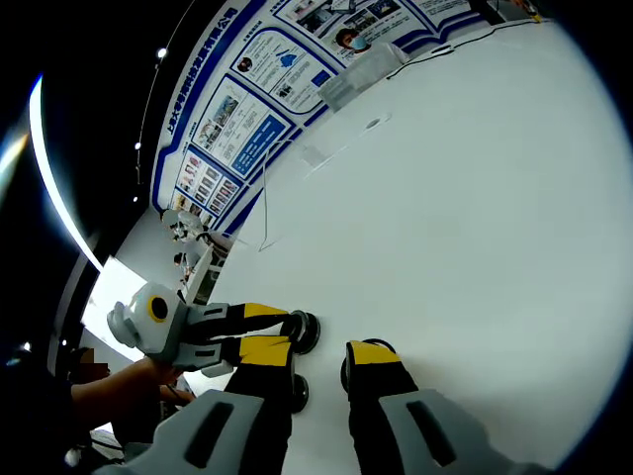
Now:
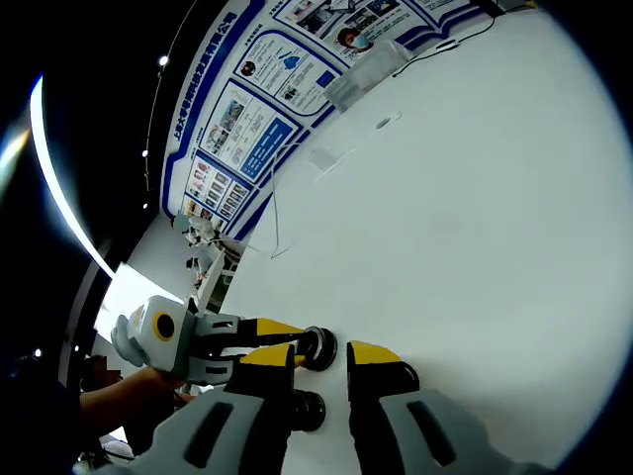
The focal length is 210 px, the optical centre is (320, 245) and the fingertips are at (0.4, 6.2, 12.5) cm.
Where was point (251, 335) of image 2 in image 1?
[239, 319]
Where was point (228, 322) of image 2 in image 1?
[218, 309]
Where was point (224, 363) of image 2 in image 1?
[212, 347]
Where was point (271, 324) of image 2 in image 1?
[258, 307]
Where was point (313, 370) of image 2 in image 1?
[297, 353]
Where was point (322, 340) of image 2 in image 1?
[306, 324]
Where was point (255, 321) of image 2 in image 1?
[243, 305]
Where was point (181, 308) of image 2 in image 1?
[174, 294]
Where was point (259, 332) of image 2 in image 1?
[246, 314]
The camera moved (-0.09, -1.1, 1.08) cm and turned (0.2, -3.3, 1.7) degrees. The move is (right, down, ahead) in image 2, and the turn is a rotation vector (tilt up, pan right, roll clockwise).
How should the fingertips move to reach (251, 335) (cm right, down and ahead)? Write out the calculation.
In image 1: (239, 319)
Lens distortion: too large to triangulate
Depth: about 18.1 cm
Right of the camera: about -6.6 cm
Down from the camera: about 8.7 cm
From the fingertips = (right, down, depth) - fingertips = (-6.6, 8.7, 18.1) - (0.4, 6.2, 12.5) = (-7.0, 2.5, 5.6) cm
Would closing now pinch that exact spot? no
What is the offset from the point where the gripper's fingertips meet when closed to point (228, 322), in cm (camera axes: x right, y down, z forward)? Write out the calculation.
In image 1: (218, 309)
Lens distortion: too large to triangulate
Depth: about 19.5 cm
Right of the camera: about -9.6 cm
Down from the camera: about 8.1 cm
From the fingertips = (right, down, depth) - fingertips = (-9.6, 8.1, 19.5) - (0.4, 6.2, 12.5) = (-10.0, 1.9, 7.0) cm
Would closing now pinch that exact spot? no
